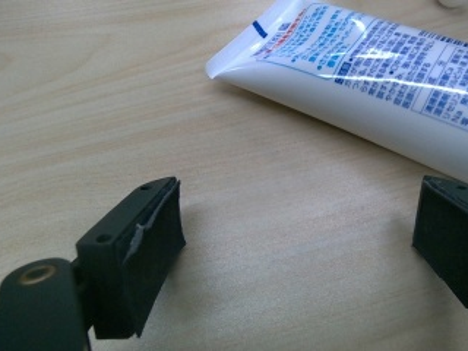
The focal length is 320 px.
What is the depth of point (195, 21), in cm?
14.9
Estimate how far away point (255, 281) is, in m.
0.101
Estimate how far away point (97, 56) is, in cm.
14.0
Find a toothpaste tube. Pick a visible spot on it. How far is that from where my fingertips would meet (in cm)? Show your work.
Where the fingertips would meet: at (294, 196), depth ~ 11.4 cm
Toothpaste tube: at (467, 107), depth ~ 9.4 cm
Forward = object depth - fingertip depth = 9.4 - 11.4 = -2.0 cm
Right of the fingertips ~ 5.0 cm
Down from the fingertips ~ -2.8 cm
Distance = sqrt(forward**2 + right**2 + down**2) = sqrt((-2.0)**2 + 5.0**2 + (-2.8)**2) = 6.1 cm
